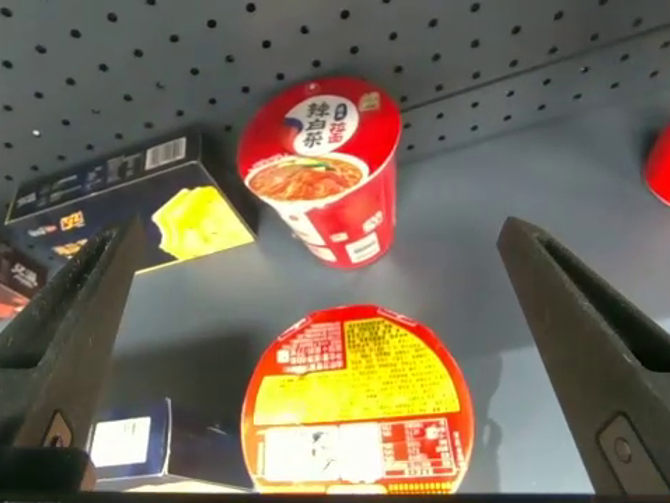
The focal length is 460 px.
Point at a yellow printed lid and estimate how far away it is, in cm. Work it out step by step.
Location: (358, 414)
Opposite edges: (245, 399), (470, 399)
Span in the image = 470 - 245 = 225 px
Physical span ≈ 9.3 cm
Distance = focal length · physical span / span in the image = 460 · 9.3 / 225 = 19.0 cm
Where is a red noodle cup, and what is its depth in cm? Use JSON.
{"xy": [317, 166], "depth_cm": 26.4}
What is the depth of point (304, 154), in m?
0.273
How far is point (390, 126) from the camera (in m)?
0.259
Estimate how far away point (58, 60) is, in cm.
27.7
